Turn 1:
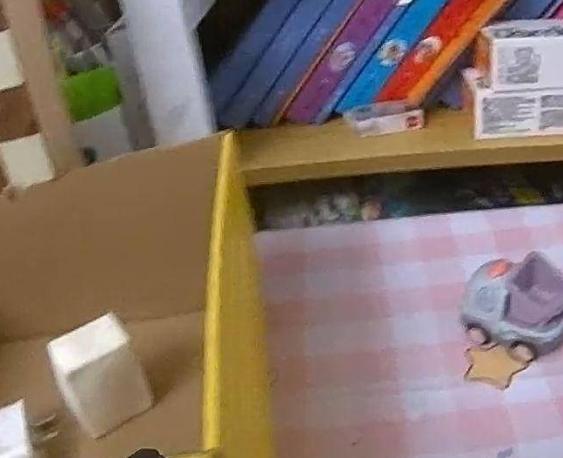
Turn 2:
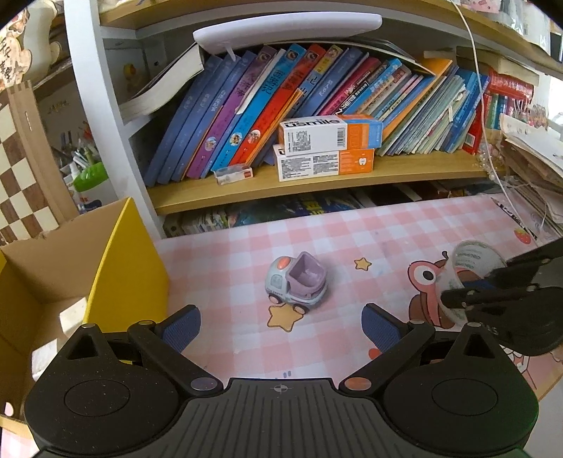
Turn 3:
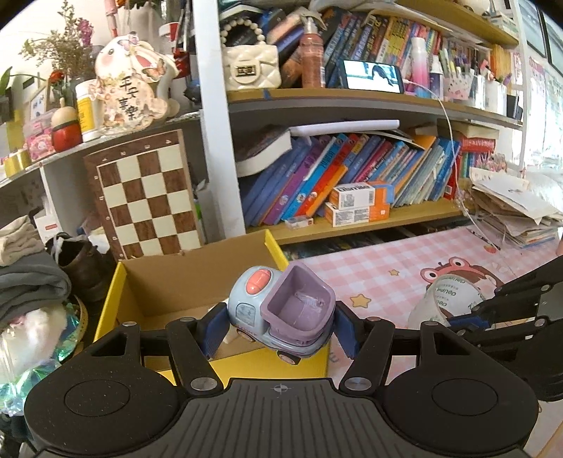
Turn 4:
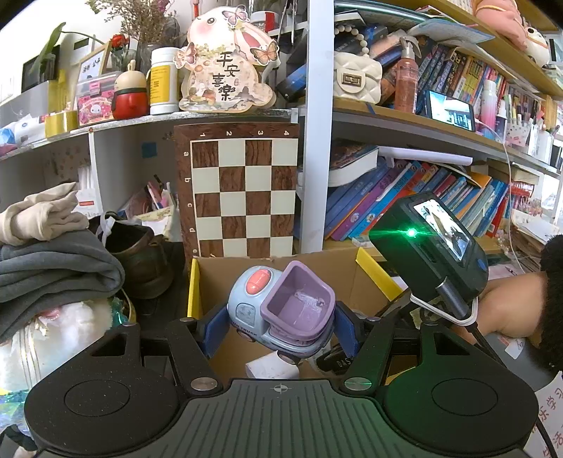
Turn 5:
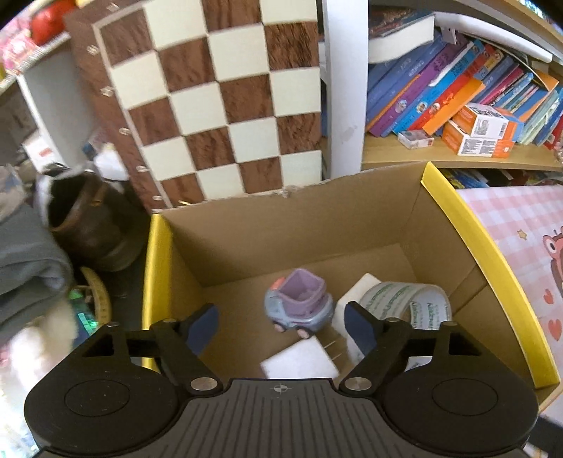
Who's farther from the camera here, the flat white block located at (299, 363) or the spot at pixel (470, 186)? The spot at pixel (470, 186).
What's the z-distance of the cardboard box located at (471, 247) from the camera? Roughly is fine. About 16 centimeters.
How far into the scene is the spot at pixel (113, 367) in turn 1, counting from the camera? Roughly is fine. About 32 centimeters.
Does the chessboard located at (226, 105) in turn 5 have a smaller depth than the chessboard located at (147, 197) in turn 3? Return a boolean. True
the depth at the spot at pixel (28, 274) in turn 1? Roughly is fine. About 39 centimeters.
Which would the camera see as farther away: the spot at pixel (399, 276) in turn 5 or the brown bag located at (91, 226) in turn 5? The spot at pixel (399, 276) in turn 5.
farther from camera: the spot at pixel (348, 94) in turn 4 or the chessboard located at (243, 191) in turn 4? The spot at pixel (348, 94) in turn 4.
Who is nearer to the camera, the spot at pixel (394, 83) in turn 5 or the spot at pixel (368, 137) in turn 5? The spot at pixel (394, 83) in turn 5.
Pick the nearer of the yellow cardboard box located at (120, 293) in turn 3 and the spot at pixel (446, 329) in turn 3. The spot at pixel (446, 329) in turn 3.
